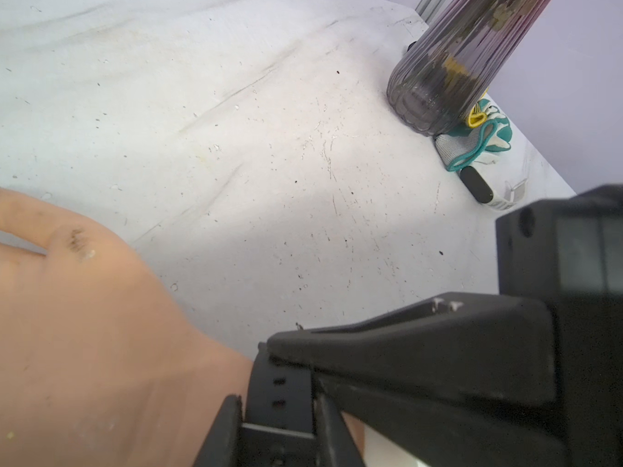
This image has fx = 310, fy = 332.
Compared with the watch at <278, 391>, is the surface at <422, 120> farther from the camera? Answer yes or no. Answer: Yes.
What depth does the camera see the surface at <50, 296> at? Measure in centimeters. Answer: 10.6cm.
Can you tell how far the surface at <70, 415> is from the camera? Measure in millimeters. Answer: 93mm.
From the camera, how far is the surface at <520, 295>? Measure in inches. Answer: 3.6in.
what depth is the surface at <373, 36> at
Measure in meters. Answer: 0.502m.
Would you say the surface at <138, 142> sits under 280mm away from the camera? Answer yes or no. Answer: Yes.
